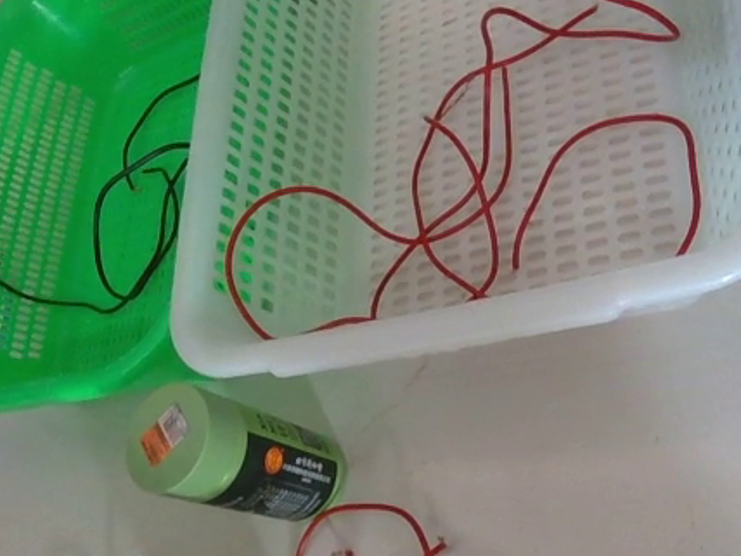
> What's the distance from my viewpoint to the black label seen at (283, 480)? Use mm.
Around 324 mm
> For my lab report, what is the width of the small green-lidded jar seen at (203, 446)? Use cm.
Around 4.6 cm
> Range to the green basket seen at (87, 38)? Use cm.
Around 55.6 cm
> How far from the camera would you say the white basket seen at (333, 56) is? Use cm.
Around 43.2 cm
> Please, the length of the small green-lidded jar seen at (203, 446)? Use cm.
Around 11.1 cm
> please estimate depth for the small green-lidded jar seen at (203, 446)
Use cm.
Around 28.1 cm
